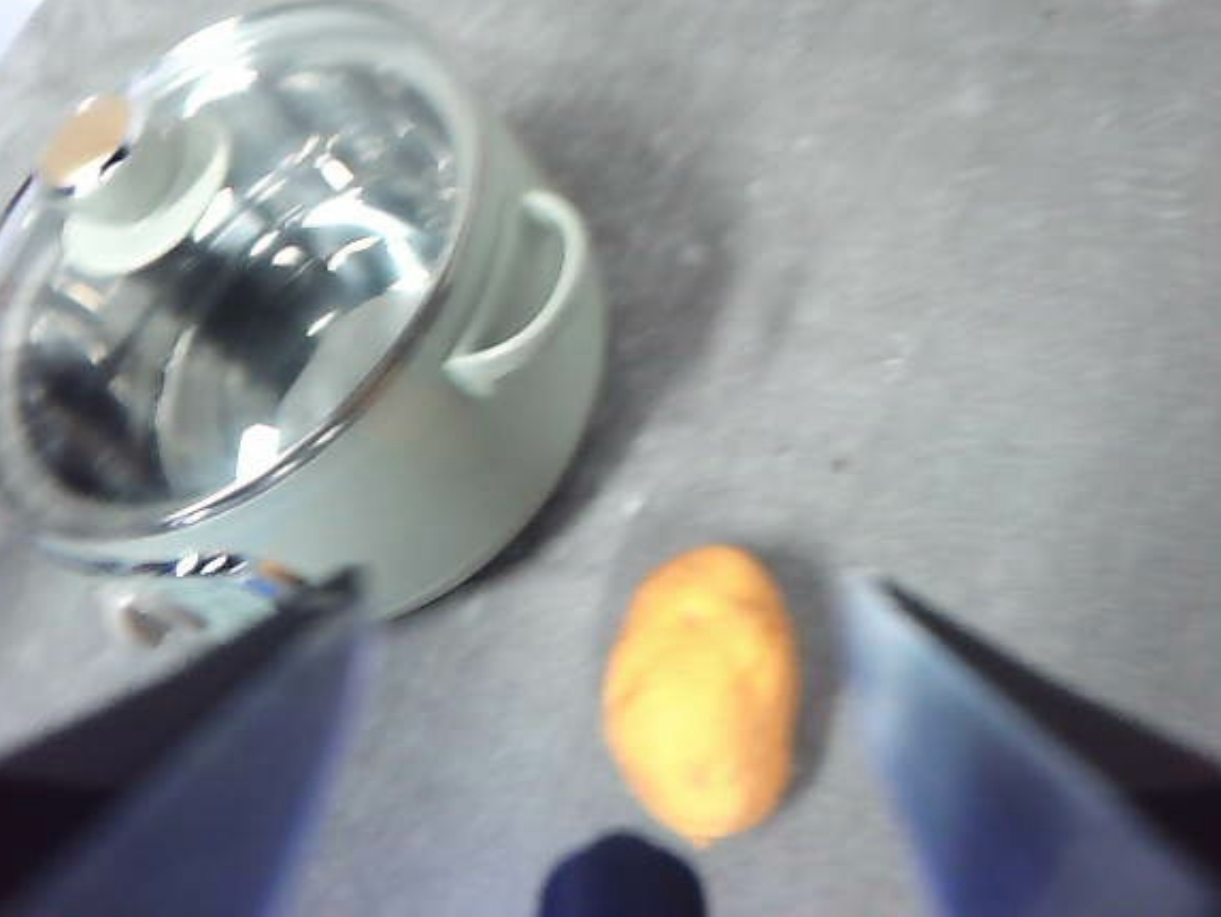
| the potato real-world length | 0.10 metres |
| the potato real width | 0.07 metres |
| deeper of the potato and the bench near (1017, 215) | the bench |
